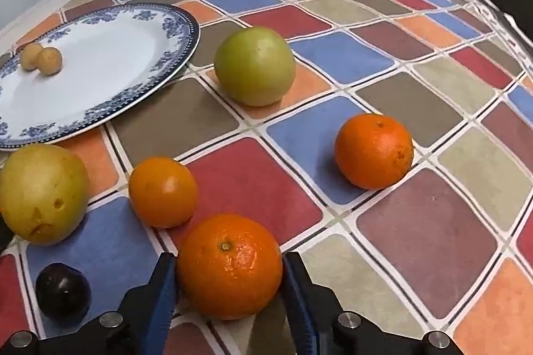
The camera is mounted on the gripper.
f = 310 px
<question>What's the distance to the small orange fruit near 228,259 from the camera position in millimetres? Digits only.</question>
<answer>102</answer>
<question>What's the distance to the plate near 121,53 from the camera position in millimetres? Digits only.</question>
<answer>247</answer>
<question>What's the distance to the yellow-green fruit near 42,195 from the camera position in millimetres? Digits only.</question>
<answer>116</answer>
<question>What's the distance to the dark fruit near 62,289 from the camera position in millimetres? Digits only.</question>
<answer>106</answer>
